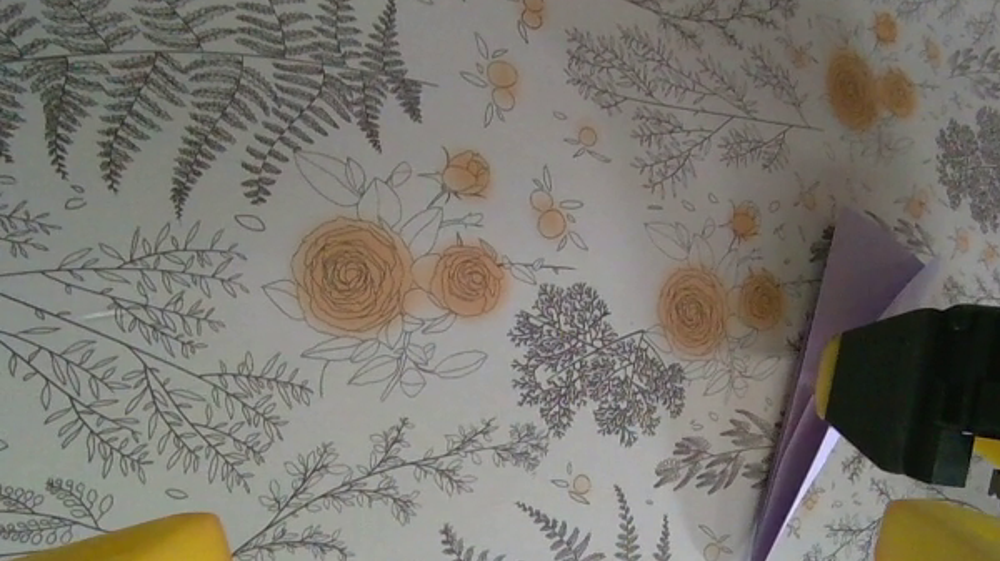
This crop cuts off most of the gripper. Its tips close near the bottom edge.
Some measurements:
The off-center distance of the paper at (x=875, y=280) from the gripper centerline is one hundred seventy-five millimetres to the right.
The gripper's remaining advance to be level with the paper is two hundred forty-three millimetres.
